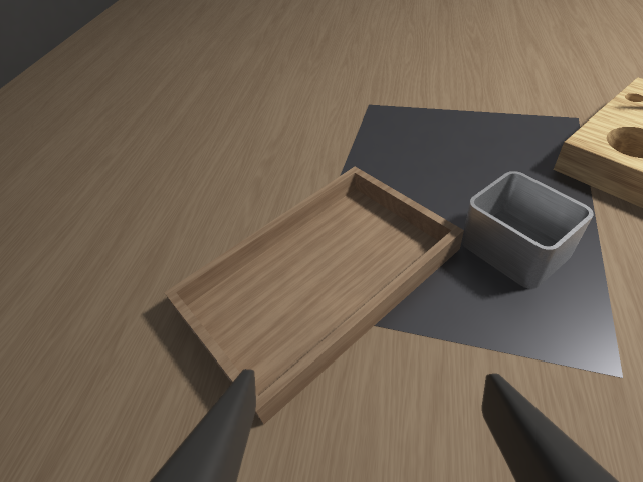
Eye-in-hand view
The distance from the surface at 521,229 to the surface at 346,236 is 163 millimeters.
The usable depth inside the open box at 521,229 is 47 millimeters.
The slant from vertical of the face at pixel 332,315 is 90°.
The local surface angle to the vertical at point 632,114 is 90°.
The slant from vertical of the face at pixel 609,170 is 0°.
